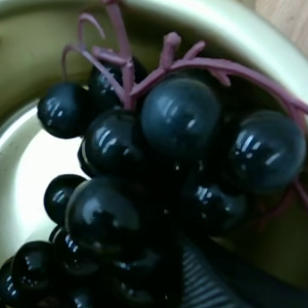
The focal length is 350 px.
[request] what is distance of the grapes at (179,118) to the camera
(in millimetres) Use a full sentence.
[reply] Looking through the camera, the grapes at (179,118) is about 80 millimeters away.
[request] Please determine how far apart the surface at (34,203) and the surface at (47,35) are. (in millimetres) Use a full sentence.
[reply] Measured point to point, the surface at (34,203) and the surface at (47,35) are 78 millimeters apart.
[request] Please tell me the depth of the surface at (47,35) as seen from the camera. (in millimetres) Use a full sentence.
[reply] Looking through the camera, the surface at (47,35) is about 111 millimeters away.
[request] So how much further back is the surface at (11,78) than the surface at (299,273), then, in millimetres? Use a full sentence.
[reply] The range offset of the surface at (11,78) beyond the surface at (299,273) is 28 millimeters.
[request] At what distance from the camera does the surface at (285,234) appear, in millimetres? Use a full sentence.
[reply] The surface at (285,234) has a depth from the camera of 107 millimeters.
